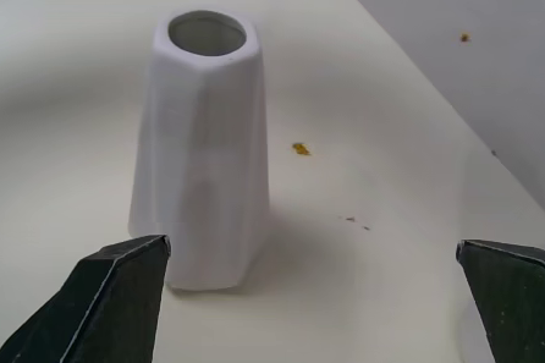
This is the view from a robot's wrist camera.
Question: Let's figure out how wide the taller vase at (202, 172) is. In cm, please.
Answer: Best guess: 5.7 centimeters.

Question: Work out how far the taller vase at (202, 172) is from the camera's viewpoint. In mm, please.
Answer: Around 208 millimeters.

